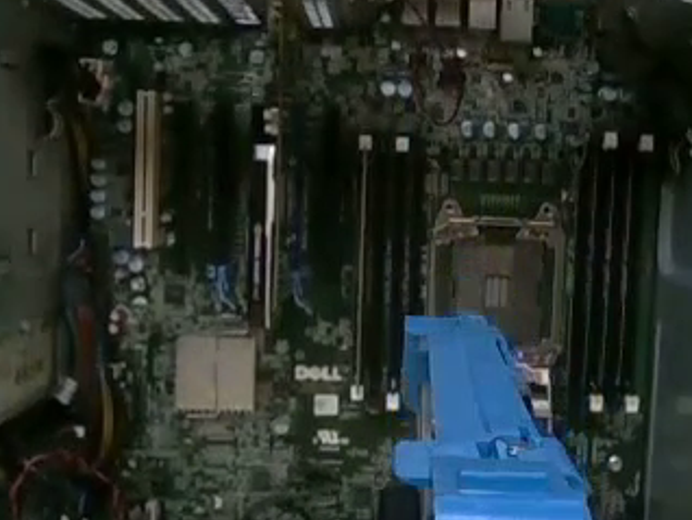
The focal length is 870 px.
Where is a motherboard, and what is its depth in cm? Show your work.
Pixel: (440, 159)
Edges: (109, 292), (653, 266)
Apparent span = √((653 - 109)² + (292 - 266)²) = 545 px
Physical span ≈ 31.2 cm
Distance from the camera = focal length × physical span / apparent span = 870 × 31.2 / 545 = 49.8 cm
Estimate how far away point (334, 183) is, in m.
0.489
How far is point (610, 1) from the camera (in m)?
0.435
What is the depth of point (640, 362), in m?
0.502
